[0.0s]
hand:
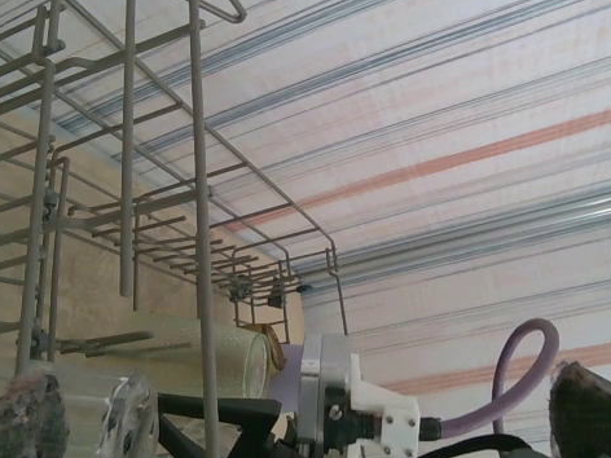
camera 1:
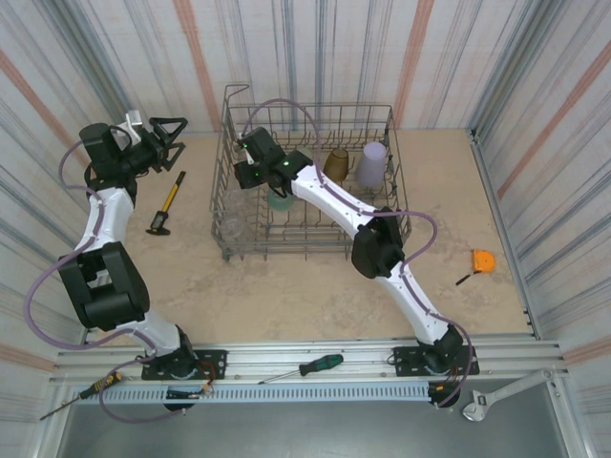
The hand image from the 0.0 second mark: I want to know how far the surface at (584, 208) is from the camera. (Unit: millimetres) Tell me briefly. The camera is 910 mm from the surface at (584, 208).
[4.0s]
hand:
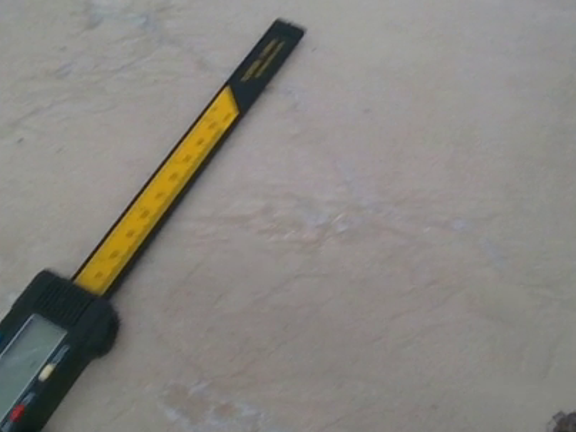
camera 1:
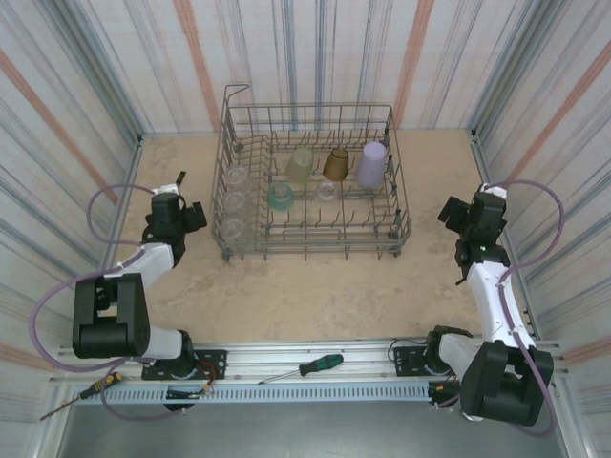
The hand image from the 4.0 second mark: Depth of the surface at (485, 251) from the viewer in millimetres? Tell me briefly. It's about 216 mm away.
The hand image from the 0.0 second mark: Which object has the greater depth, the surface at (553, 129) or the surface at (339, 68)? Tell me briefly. The surface at (553, 129) is further.
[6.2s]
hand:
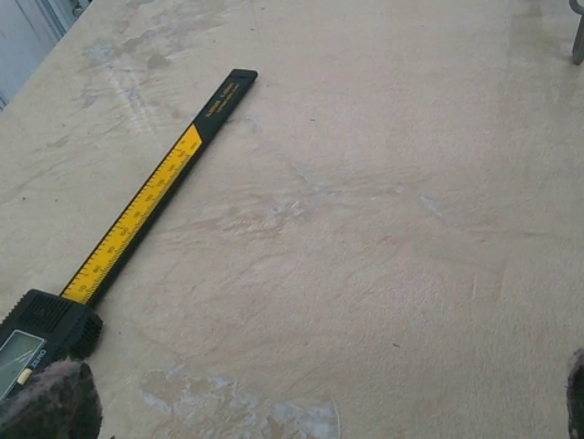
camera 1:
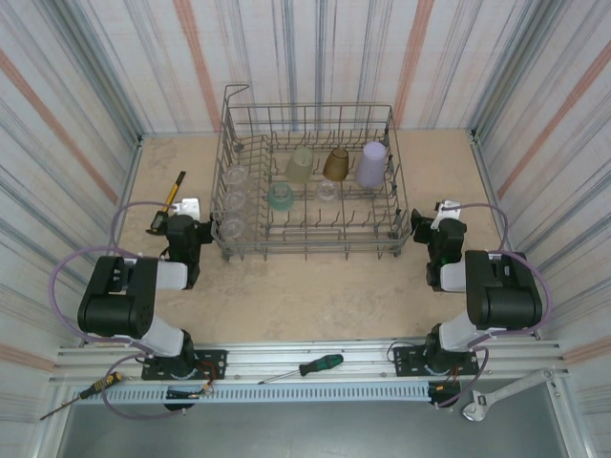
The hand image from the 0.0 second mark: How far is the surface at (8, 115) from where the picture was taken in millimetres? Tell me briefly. The depth is 428 mm.
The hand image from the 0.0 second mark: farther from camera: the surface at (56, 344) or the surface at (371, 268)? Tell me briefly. That's the surface at (371, 268).
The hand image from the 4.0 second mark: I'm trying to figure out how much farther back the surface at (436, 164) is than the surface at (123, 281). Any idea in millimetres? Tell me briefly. I'd say 34 mm.
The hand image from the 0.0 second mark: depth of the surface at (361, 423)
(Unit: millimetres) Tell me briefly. I'd estimate 211 mm.
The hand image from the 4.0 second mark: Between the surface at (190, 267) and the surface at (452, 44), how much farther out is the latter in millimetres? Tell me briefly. Around 69 mm, I think.
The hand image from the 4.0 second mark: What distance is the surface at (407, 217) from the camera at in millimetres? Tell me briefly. Estimated at 223 mm.
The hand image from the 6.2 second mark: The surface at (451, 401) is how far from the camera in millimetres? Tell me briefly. About 154 mm from the camera.
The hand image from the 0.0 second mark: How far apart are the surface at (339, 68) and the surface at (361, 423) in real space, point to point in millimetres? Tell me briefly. It's about 382 mm.
